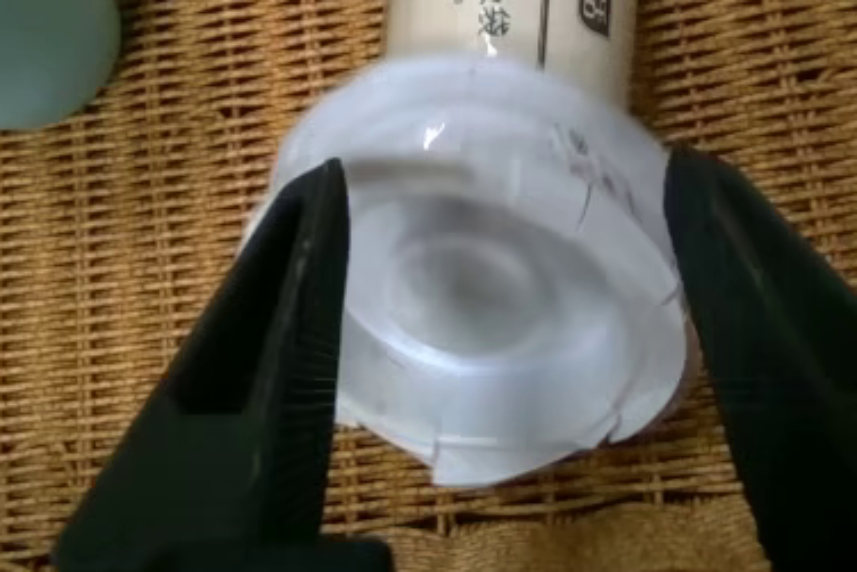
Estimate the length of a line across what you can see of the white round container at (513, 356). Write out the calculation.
Physical size ≈ 9.8 cm
Opposite edges: (436, 57), (553, 462)
Size in the image = sqrt((553 - 436)^2 + (462 - 57)^2) = 422 px
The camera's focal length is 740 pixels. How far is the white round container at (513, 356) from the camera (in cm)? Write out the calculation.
Depth = focal length * physical size / size in the image = 740 * 9.8 / 422 = 17.2 cm
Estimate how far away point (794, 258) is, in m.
0.097
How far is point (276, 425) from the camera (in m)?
0.076
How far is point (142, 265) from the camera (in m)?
0.238
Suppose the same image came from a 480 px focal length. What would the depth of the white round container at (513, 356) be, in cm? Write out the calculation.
Depth = focal length * physical size / size in the image = 480 * 9.8 / 422 = 11.1 cm
